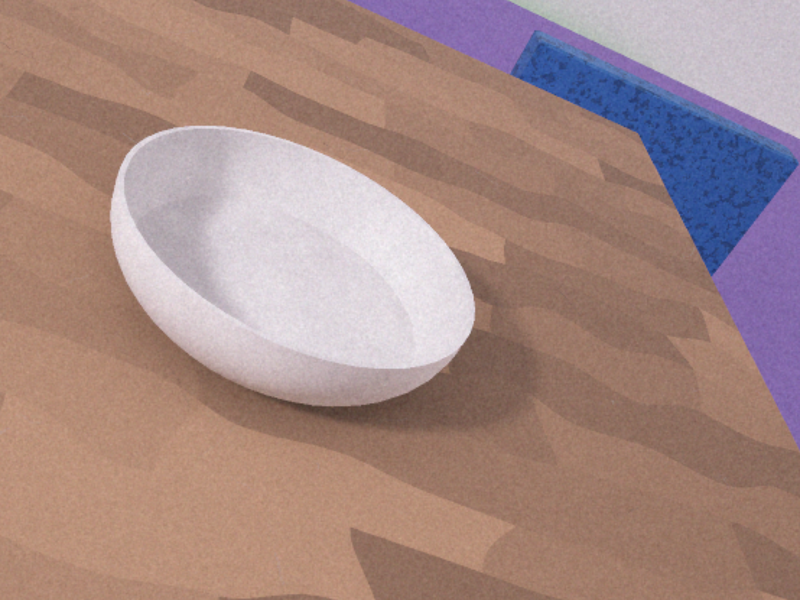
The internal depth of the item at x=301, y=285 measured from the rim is 2.7 centimetres.
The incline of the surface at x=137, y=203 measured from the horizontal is 56 deg.
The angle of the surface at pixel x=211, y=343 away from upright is 15 deg.
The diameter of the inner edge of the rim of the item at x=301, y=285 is 13.3 centimetres.
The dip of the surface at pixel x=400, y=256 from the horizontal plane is 66 deg.
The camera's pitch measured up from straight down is 60 deg.
